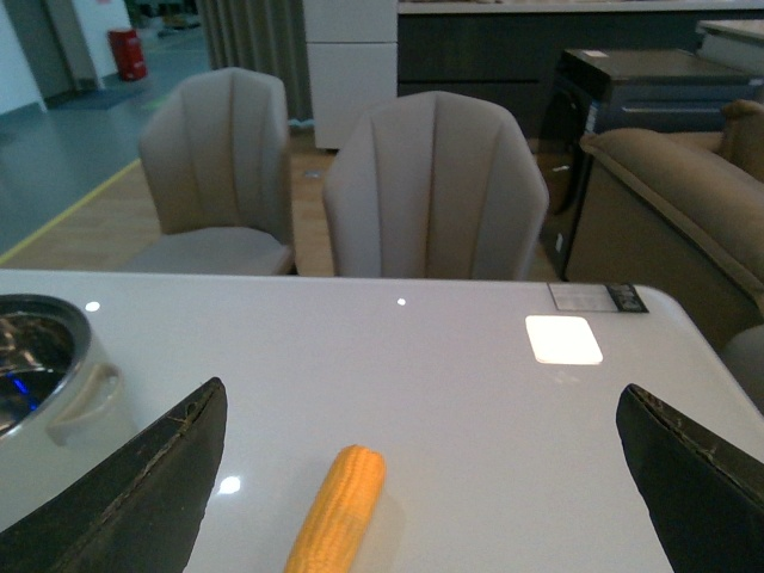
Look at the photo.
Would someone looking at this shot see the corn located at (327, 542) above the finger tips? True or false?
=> False.
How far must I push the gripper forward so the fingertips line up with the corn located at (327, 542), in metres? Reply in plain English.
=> The gripper's remaining advance to be level with the corn located at (327, 542) is 0.139 metres.
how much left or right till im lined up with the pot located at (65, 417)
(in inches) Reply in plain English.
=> To be in line with the pot located at (65, 417), the fingertips should slide 9.9 inches left.
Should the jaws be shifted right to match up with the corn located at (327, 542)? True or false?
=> false
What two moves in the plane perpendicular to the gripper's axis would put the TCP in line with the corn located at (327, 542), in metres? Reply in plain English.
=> To center the corn located at (327, 542) on the tool axis, the gripper moves 0.050 metres left and 0.274 metres down.
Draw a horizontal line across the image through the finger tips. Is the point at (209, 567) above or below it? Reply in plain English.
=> In the image, the point at (209, 567) is below the finger tips.
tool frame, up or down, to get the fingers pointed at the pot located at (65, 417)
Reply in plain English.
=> In the gripper frame, the vertical direction toward the pot located at (65, 417) is down.
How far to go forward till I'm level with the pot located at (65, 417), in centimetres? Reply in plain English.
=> The pot located at (65, 417) lies ahead of the gripper tips, along the gripper axis, by 18.8 centimetres.
